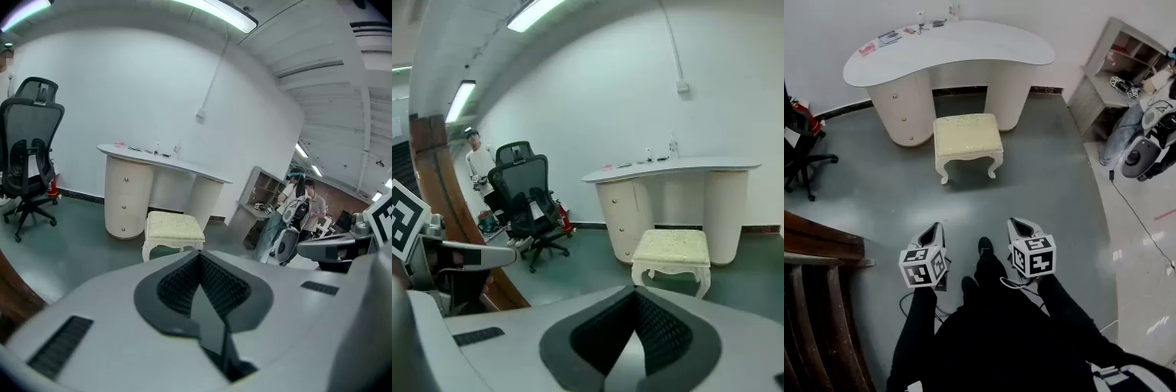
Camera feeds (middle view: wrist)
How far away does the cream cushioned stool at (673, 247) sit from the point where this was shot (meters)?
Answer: Maybe 0.560 meters.
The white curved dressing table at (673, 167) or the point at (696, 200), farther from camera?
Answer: The point at (696, 200) is the more distant one.
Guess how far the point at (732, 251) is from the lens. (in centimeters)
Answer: Close to 64.4 centimeters.
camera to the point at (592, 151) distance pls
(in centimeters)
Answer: It's about 147.7 centimeters away.
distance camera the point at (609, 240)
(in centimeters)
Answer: The depth is 151.2 centimeters.
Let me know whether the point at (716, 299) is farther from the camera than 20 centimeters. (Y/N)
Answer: Y
